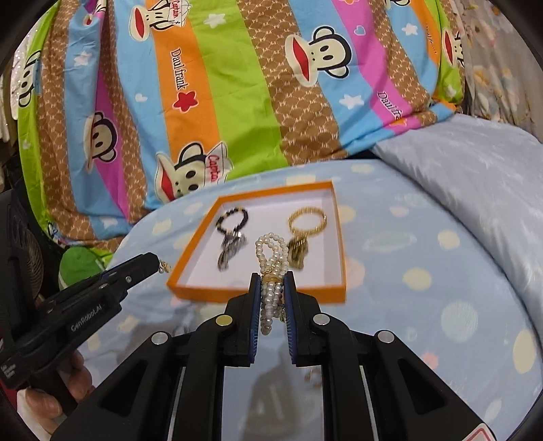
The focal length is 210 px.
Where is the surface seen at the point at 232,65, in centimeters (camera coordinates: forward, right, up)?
(43.4, -10.8, 43.9)

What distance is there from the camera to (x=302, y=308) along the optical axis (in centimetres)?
8.3

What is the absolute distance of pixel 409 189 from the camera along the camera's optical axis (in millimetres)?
310

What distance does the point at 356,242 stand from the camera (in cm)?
25.4

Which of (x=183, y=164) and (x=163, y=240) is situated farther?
(x=183, y=164)

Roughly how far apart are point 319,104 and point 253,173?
247mm

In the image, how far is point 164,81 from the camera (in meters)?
0.416

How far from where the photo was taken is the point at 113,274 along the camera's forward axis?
11.2cm

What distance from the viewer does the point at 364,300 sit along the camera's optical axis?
187mm

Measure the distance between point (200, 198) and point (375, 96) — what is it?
0.538 metres

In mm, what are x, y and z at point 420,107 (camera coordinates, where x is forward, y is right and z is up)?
(432, 442, 363)

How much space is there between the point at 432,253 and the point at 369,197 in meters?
0.151

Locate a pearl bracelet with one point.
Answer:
[272, 268]

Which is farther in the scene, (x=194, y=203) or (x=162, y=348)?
(x=194, y=203)

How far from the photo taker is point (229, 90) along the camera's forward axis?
454 mm

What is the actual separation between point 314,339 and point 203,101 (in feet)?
1.878

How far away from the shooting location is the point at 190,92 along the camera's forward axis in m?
0.443

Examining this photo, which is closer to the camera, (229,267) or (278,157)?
(229,267)
